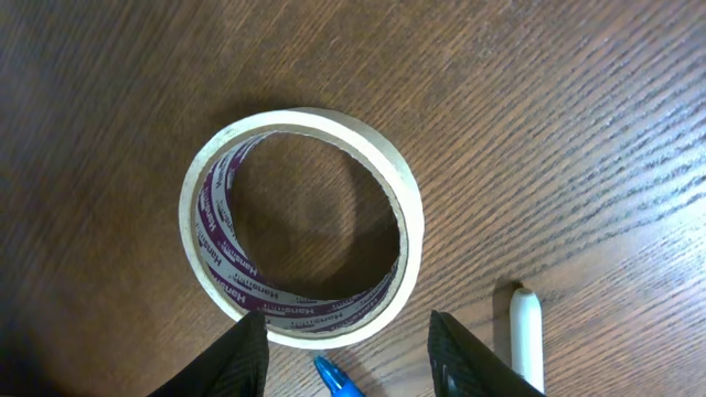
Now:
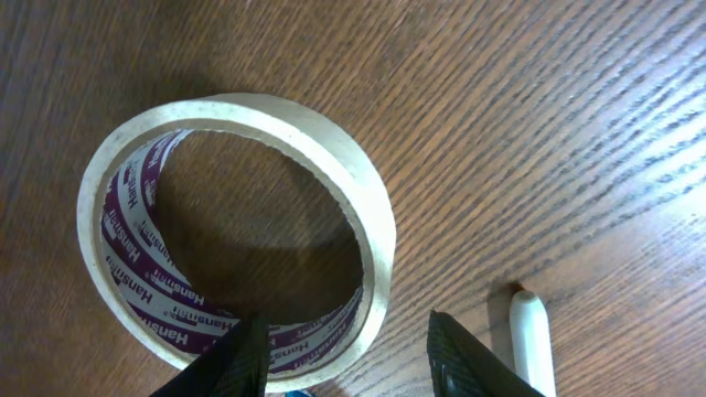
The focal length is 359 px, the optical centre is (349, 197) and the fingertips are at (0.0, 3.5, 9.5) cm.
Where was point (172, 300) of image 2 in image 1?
[234, 267]
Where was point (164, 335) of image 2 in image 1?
[229, 293]
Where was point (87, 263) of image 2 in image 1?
[181, 226]
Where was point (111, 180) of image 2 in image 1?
[214, 163]
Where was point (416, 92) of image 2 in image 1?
[452, 121]
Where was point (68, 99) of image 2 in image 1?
[177, 100]
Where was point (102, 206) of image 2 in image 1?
[202, 183]
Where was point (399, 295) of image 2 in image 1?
[420, 283]
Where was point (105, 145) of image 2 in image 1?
[217, 136]
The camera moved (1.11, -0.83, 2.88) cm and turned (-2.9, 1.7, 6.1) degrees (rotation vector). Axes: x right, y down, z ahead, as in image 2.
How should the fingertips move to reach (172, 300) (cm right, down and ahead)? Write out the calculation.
In image 1: (234, 267)
Lens distortion: small
Corrected for the turn = (234, 267) rotated by (2.9, -1.7, -6.1) degrees = (230, 261)
Parallax in x = 230 - 172 = 58 px
Pixels from centre = 230 - 349 = -119 px
Depth = (focal length · move right - pixels from centre · move ahead) / parallax = (359 · 1.11 - (-119) · 2.88) / 58 = (398.49 - (-342.72)) / 58 = 741.21 / 58 = 12.8 cm
Right of the camera = (x - centre x) · depth / focal length = (172 - 349) · 12.8 / 359 = -6.3 cm
Down from the camera = (y - centre y) · depth / focal length = (300 - 197) · 12.8 / 359 = 3.7 cm
From the fingertips = (right, down, depth) - fingertips = (-6.3, 3.7, 12.8) - (0.0, 3.5, 9.5) = (-6.3, 0.2, 3.3) cm
Would the fingertips close on that exact spot? no
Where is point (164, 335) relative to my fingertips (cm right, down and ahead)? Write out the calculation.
In image 1: (229, 293)
Lens distortion: small
Corrected for the turn = (229, 293) rotated by (2.9, -1.7, -6.1) degrees = (229, 287)
Parallax in x = 229 - 164 = 65 px
Pixels from centre = 229 - 349 = -120 px
Depth = (focal length · move right - pixels from centre · move ahead) / parallax = (359 · 1.11 - (-120) · 2.88) / 65 = (398.49 - (-345.6)) / 65 = 744.09 / 65 = 11.4 cm
Right of the camera = (x - centre x) · depth / focal length = (164 - 349) · 11.4 / 359 = -5.9 cm
Down from the camera = (y - centre y) · depth / focal length = (335 - 197) · 11.4 / 359 = 4.4 cm
From the fingertips = (right, down, depth) - fingertips = (-5.9, 4.4, 11.4) - (0.0, 3.5, 9.5) = (-5.9, 0.9, 1.9) cm
Would the fingertips close on that exact spot? no
